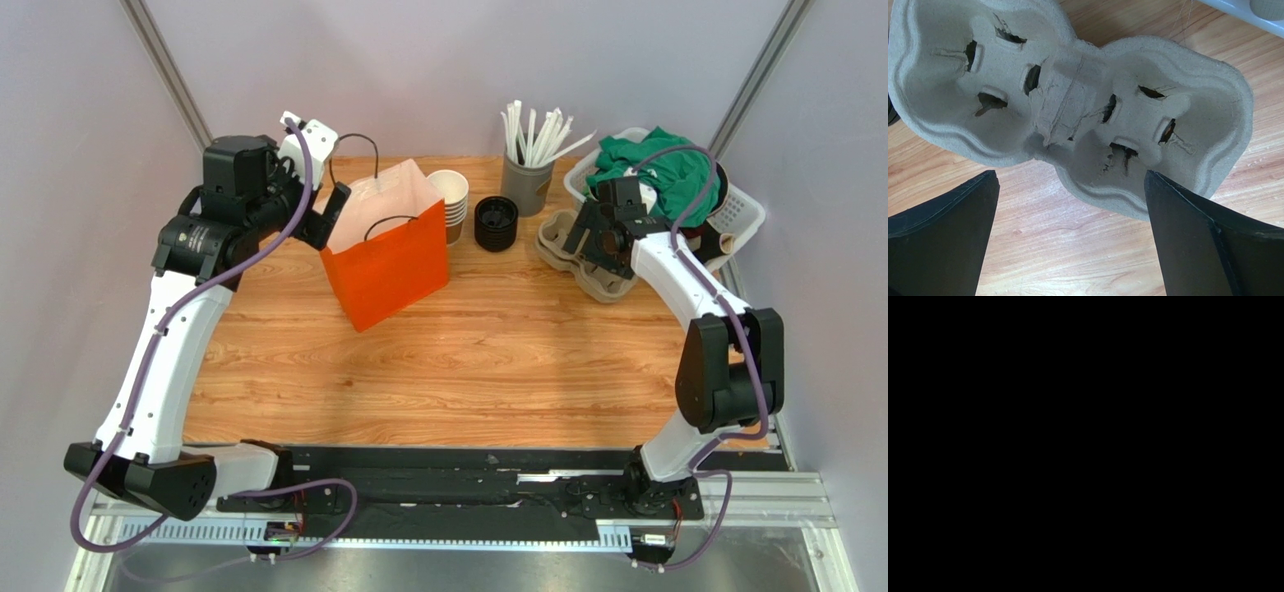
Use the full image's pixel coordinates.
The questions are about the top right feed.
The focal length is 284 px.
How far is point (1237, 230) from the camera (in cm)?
7.2
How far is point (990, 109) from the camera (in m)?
0.197
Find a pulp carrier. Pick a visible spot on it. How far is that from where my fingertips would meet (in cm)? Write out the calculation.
Where the fingertips would meet: pixel (1070, 178), depth ≈ 14.9 cm
Pulp carrier: pixel (1071, 115), depth ≈ 15.7 cm
Forward = object depth − fingertip depth = 15.7 − 14.9 = 0.8 cm
Right of the fingertips ≈ 0.1 cm
Down from the fingertips ≈ -3.4 cm
Distance = √(forward² + right² + down²) = √(0.8² + 0.1² + (-3.4)²) = 3.5 cm
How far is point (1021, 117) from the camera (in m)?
0.205
